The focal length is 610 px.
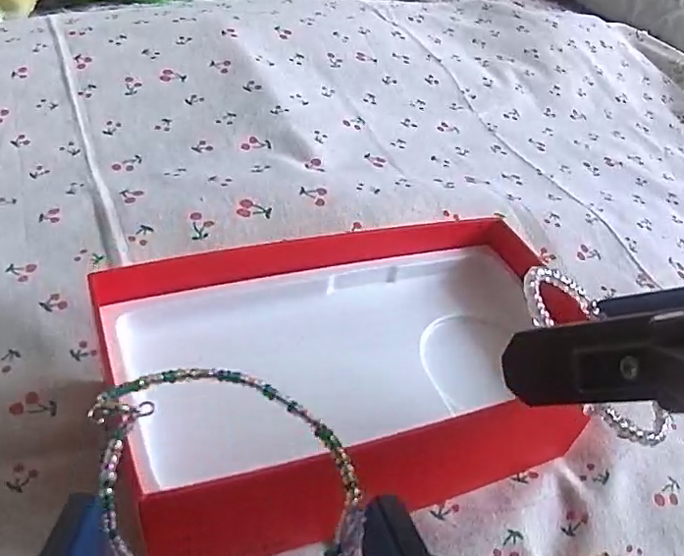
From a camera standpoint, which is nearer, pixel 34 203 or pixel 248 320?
pixel 248 320

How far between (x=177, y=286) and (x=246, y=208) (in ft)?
0.345

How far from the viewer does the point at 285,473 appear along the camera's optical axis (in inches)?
5.91

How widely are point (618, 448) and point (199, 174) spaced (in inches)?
10.06

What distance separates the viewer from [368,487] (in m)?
0.177

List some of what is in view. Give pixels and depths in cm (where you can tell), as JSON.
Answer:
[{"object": "round green-and-purple beaded bracelet", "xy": [228, 487]}, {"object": "red box", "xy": [257, 536], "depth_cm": 17.0}]

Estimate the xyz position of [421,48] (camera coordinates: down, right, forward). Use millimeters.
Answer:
(-200, 74, 499)

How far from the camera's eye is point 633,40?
627mm

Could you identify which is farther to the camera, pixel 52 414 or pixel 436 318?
pixel 436 318

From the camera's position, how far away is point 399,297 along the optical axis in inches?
9.54

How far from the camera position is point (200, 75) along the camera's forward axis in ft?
1.290

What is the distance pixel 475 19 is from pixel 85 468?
0.564 m

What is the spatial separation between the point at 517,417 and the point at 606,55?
0.531 m

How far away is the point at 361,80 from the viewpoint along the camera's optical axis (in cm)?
44.3

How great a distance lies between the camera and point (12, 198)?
0.982 ft

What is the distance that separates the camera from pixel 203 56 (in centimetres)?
40.4

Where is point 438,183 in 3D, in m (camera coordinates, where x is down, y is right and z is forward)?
(-0.059, 0.060, 0.368)
